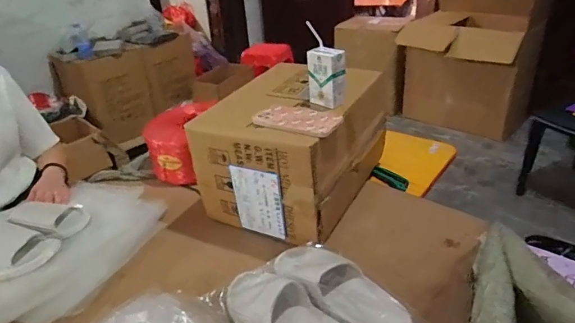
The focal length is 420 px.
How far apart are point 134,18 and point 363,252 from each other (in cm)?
228.2

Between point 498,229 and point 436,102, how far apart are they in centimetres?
156.9

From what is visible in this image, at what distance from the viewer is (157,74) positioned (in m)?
2.385

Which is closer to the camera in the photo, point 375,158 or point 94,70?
point 375,158

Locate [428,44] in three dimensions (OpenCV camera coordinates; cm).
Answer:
(70.3, -58.8, 210.3)

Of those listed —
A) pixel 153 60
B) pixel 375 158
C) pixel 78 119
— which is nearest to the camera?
pixel 375 158

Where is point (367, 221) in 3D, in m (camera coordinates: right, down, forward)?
(0.162, 0.121, 0.849)

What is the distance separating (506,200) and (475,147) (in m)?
0.409

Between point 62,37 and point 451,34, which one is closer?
point 451,34

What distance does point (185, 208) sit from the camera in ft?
3.207

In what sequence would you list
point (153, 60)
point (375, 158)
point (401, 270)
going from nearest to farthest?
point (401, 270) → point (375, 158) → point (153, 60)

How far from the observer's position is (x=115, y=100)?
2.288m

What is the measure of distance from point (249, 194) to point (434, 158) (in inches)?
20.69

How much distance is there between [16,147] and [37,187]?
7.76 inches

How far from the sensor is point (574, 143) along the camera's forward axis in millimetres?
1867

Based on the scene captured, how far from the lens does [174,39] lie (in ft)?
8.006

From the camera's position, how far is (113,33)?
2512 mm

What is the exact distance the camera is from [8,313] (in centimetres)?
69.8

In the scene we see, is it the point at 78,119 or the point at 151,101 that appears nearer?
the point at 78,119

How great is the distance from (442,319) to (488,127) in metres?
1.625

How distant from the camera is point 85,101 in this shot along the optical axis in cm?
223.9

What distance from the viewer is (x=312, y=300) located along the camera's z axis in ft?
2.186

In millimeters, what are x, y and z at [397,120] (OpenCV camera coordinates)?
(623, -231, 2388)
